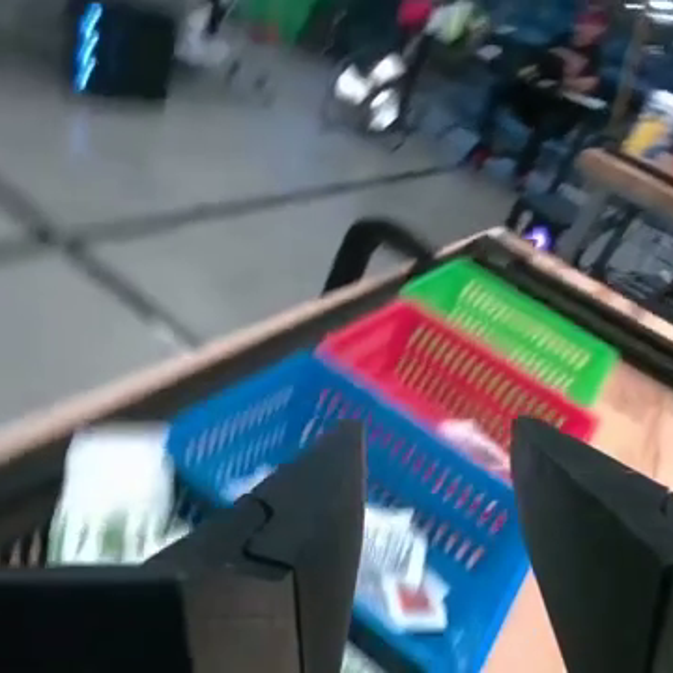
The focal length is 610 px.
**Is the blue bin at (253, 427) within a radius of 100mm around the gripper fingertips?
A) No B) Yes**
A

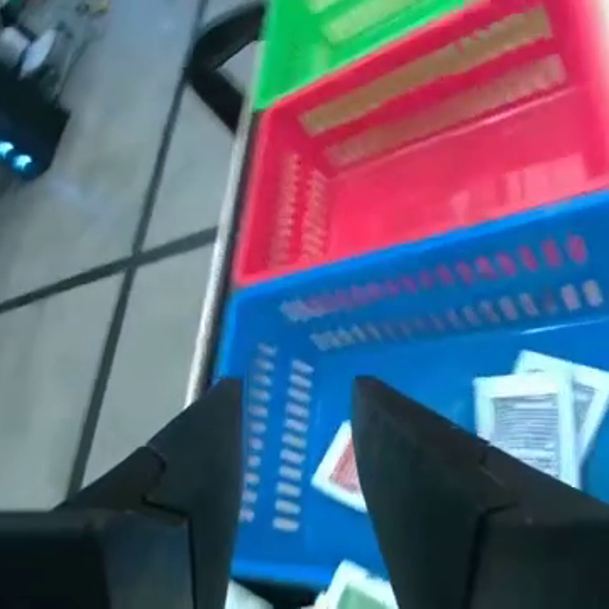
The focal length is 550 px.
**Is the blue bin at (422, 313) within a radius of 85mm around the gripper fingertips?
A) Yes B) No**
B

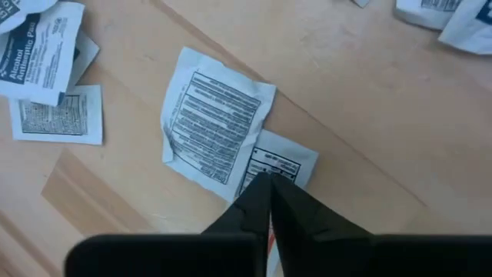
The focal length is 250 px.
**Is the blue-marked packet at (38, 45) within a radius of 53mm around the gripper fingertips?
A) No B) Yes**
A

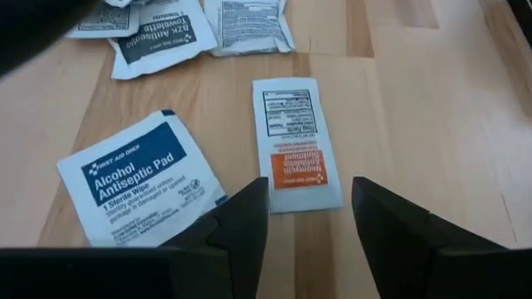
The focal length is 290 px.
**Is the red-marked packet within a radius of 30mm around the gripper fingertips?
A) Yes B) No**
A

